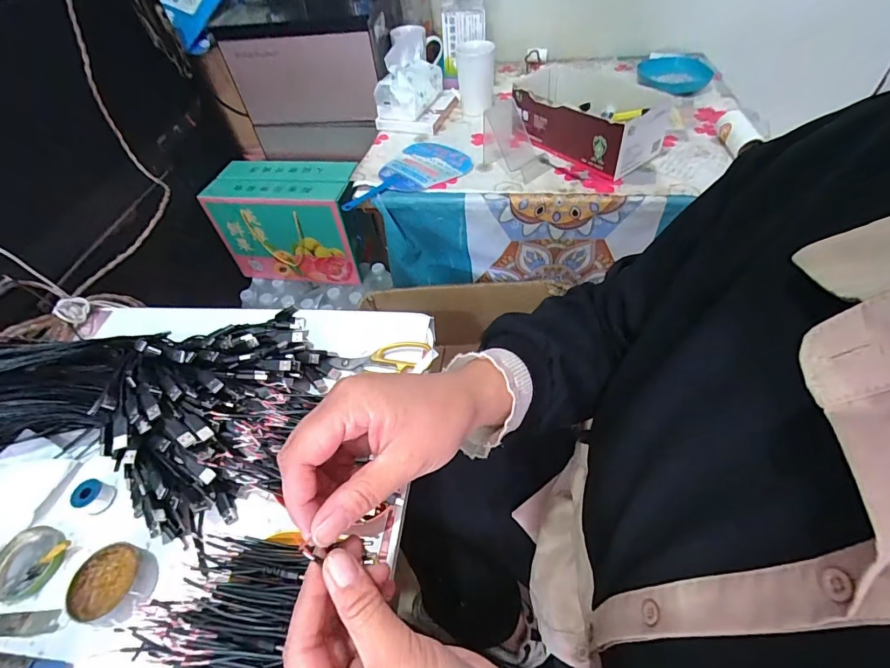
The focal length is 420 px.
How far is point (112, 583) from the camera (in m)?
0.382
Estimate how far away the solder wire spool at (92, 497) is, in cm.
44.7
